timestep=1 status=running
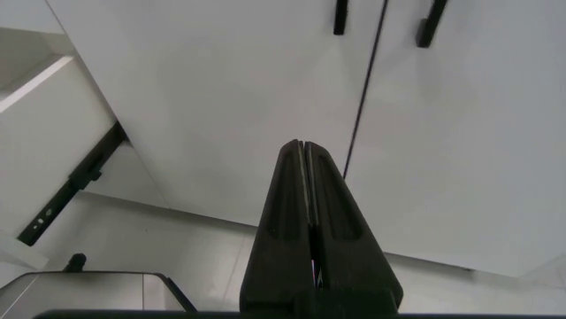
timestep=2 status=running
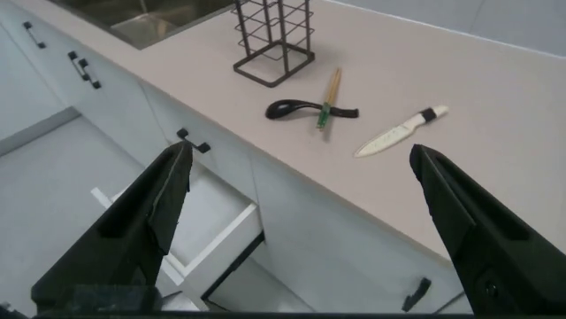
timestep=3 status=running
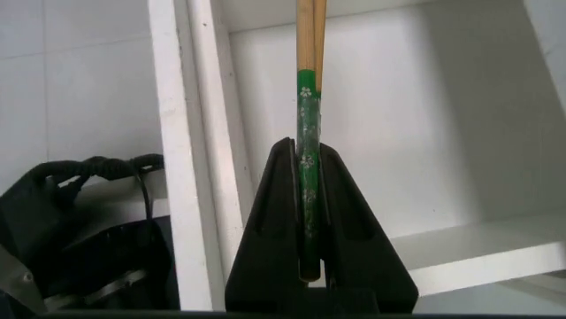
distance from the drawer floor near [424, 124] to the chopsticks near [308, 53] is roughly 12.1 inches
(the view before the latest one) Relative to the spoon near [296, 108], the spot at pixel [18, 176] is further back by 39.4 inches.
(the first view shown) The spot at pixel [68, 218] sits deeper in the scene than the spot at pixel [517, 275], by 8.9 inches.
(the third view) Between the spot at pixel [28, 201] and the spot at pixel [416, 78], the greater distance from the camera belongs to the spot at pixel [28, 201].
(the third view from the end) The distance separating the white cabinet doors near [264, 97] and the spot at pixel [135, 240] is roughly 23.4 inches.
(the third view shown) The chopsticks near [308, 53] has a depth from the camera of 4.5 inches.
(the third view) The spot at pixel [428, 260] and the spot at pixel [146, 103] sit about 30.1 inches from each other.
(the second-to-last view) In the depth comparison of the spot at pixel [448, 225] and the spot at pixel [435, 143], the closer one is the spot at pixel [448, 225].
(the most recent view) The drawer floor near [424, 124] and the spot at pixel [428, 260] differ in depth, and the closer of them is the spot at pixel [428, 260].
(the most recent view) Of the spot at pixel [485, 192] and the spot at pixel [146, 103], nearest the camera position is the spot at pixel [485, 192].
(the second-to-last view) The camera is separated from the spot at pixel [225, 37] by 30.5 inches.
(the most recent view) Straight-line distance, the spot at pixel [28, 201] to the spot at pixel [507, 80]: 28.3 inches.
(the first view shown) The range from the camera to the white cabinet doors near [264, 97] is 15.4 inches.
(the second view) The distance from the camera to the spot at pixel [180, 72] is 25.5 inches.
